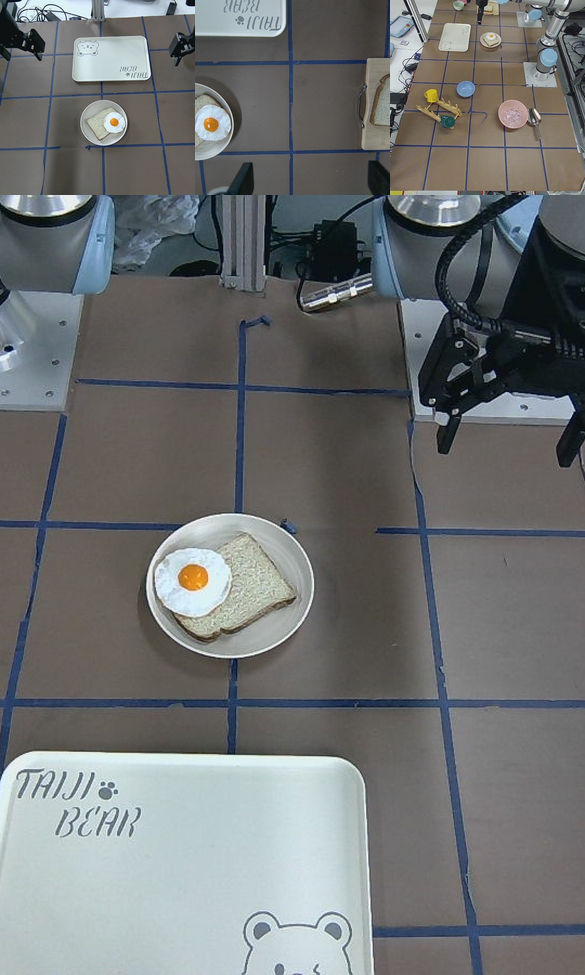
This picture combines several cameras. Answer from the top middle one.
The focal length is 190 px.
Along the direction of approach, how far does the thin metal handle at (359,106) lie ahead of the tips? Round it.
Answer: Approximately 33 cm
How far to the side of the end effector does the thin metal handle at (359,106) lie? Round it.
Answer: Right by 15 cm
